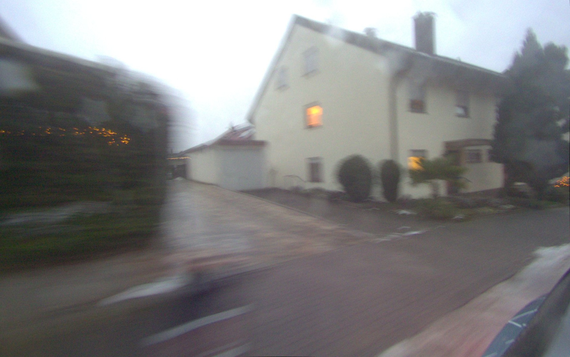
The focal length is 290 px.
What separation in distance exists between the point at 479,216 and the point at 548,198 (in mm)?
7473

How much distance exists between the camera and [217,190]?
13.2m

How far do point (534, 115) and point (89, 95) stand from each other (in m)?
15.9

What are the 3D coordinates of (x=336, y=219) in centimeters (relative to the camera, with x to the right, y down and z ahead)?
(155, 120, 828)

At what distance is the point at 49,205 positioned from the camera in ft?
10.1

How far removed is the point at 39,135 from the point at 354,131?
11.9m

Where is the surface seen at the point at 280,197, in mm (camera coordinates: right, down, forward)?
(-33, 898, 12576)

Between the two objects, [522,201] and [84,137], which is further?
[522,201]

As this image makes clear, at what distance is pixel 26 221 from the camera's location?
9.44ft

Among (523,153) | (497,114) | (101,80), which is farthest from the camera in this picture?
(497,114)

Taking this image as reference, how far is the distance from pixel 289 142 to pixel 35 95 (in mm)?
15575

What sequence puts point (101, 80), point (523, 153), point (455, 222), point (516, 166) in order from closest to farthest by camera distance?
point (101, 80)
point (455, 222)
point (523, 153)
point (516, 166)

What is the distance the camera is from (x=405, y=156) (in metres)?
12.1

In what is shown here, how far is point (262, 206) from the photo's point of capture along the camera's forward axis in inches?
367

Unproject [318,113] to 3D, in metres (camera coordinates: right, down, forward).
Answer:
(1.99, -3.14, 15.73)

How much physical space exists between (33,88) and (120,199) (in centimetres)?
132

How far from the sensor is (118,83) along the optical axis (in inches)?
127

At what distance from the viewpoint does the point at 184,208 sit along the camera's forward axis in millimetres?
8869

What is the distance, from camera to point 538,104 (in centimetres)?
1250

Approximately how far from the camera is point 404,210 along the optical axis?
30.8ft

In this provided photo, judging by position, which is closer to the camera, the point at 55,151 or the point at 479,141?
the point at 55,151

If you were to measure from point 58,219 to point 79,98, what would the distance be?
1197 millimetres
